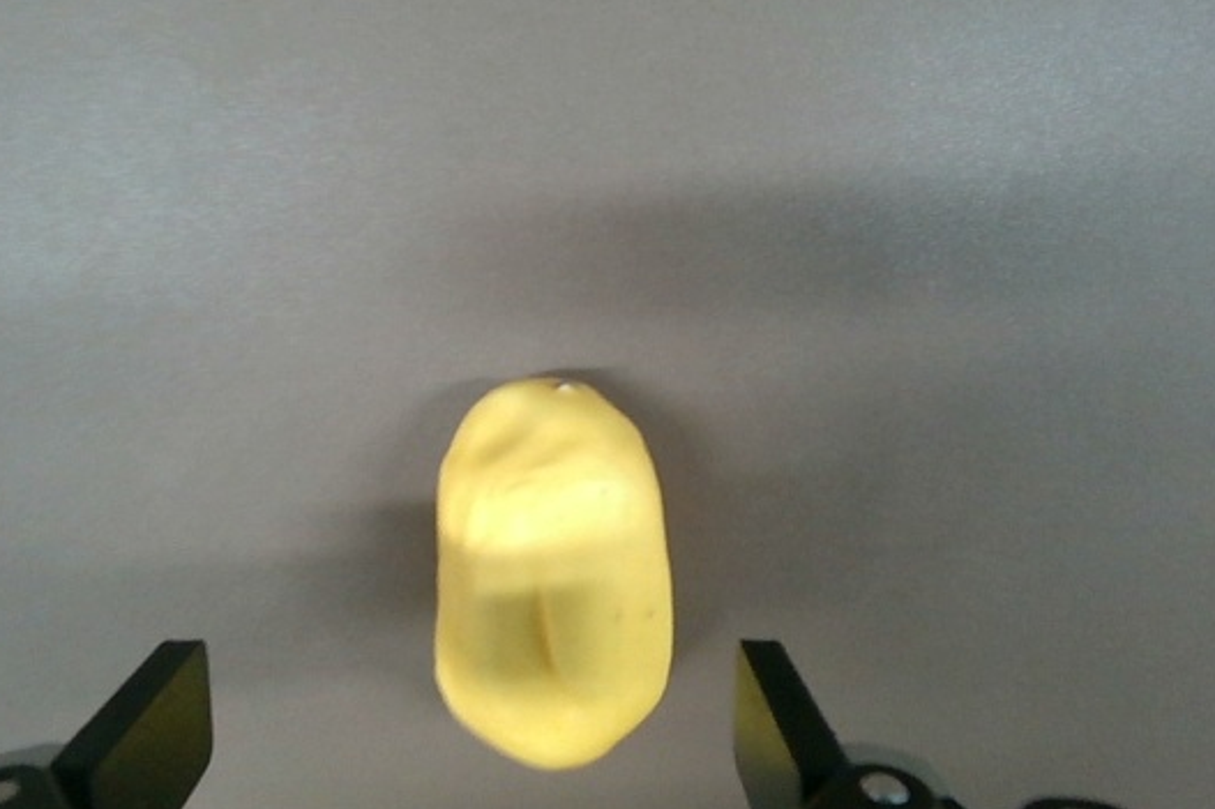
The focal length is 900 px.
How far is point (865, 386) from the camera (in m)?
0.224
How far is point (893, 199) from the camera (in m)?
0.217
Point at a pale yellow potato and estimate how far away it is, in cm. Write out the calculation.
Position in the image: (552, 535)
Endpoints: (554, 381), (554, 768)
Apparent size = 768 − 381 = 387 px
Physical size ≈ 8.7 cm
Depth = focal length × physical size / apparent size = 900 × 8.7 / 387 = 20.2 cm
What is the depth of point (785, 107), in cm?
21.5
